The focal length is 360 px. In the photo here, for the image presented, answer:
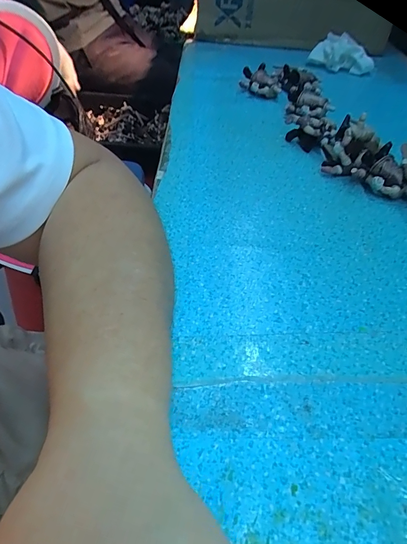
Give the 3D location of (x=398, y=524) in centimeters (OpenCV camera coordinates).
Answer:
(9.1, 11.7, 16.9)

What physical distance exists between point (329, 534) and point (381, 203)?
283mm

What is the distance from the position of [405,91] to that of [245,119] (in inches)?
10.52

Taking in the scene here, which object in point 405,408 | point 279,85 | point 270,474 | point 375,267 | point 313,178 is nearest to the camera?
point 270,474

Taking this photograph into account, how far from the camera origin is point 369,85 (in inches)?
21.68

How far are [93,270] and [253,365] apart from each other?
0.113m

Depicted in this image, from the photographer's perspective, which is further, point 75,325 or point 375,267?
point 375,267

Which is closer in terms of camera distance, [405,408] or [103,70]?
[405,408]

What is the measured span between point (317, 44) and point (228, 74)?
6.43 inches

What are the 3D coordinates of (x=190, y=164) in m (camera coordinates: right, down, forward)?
(-0.015, -0.117, 0.396)

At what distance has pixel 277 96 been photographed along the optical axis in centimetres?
52.6

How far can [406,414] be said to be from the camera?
20.6 cm

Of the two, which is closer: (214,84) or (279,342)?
(279,342)

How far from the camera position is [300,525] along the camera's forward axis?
0.552 ft

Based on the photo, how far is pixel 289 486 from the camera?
18.0 centimetres

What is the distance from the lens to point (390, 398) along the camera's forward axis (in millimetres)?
211

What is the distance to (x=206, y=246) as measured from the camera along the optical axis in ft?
0.989

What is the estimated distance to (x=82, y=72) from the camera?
1.088 metres

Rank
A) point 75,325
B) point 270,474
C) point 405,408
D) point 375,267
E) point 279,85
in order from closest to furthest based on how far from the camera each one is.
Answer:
point 75,325 < point 270,474 < point 405,408 < point 375,267 < point 279,85

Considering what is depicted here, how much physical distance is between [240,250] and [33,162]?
16.1 centimetres

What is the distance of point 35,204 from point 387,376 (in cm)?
23.8

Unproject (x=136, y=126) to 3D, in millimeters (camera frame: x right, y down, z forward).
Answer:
(-193, -419, 1050)

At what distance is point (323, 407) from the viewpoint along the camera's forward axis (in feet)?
0.678
